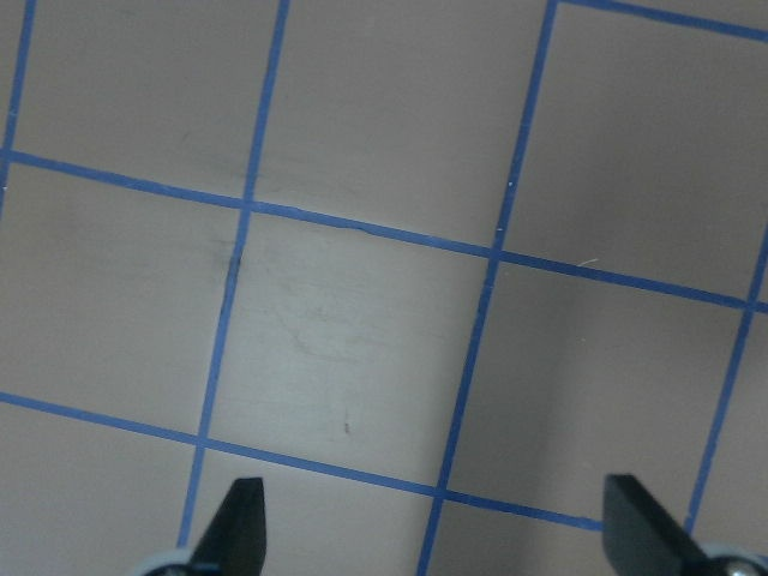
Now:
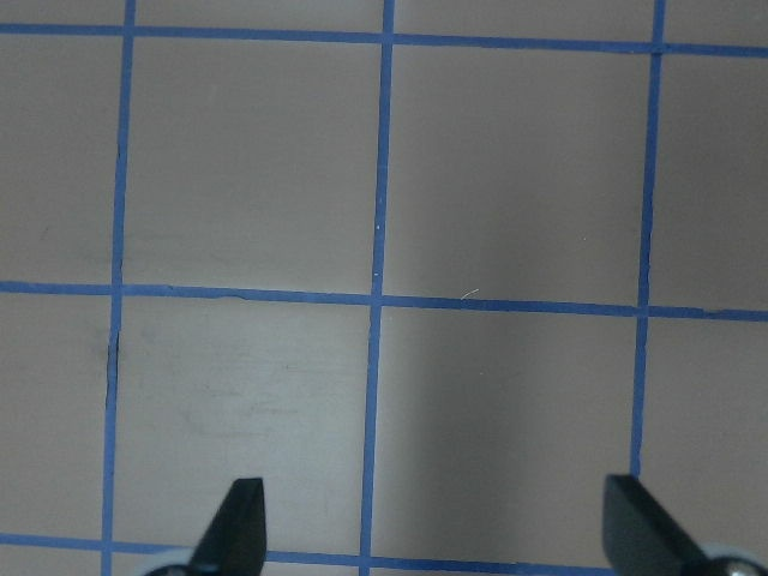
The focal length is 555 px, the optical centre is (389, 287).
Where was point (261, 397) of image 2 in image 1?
[369, 329]
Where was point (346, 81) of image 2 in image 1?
[503, 31]
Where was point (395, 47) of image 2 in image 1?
[560, 5]
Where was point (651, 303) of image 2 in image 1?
[759, 298]
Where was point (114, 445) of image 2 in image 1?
[224, 351]
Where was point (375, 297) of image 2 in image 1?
[495, 251]
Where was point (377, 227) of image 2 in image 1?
[509, 183]
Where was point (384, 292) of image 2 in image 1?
[504, 247]
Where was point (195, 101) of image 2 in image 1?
[349, 28]
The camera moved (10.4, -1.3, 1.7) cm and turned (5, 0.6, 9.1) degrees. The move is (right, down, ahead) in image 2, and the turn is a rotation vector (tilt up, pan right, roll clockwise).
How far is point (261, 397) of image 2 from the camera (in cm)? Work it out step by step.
Match in image 1: (369, 329)
Lens distortion: small
With the camera's turn undone = (369, 329) rotated by (-5, -0.6, -9.1) degrees = (374, 381)
Shift in x = 374 - 261 = 113 px
Pixels from centre = 374 - 389 = -15 px
Depth = (focal length * move right - pixels from centre * move ahead) / shift = (555 * 10.4 - (-15) * 1.7) / 113 = (5772 - (-25.5)) / 113 = 5797.5 / 113 = 51.3 cm
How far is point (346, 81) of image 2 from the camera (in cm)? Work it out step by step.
Match in image 1: (503, 31)
Lens distortion: small
With the camera's turn undone = (503, 31) rotated by (-5, -0.6, -9.1) degrees = (456, 74)
Shift in x = 456 - 346 = 110 px
Pixels from centre = 456 - 389 = 67 px
Depth = (focal length * move right - pixels from centre * move ahead) / shift = (555 * 10.4 - 67 * 1.7) / 110 = (5772 - 113.9) / 110 = 5658.1 / 110 = 51.4 cm
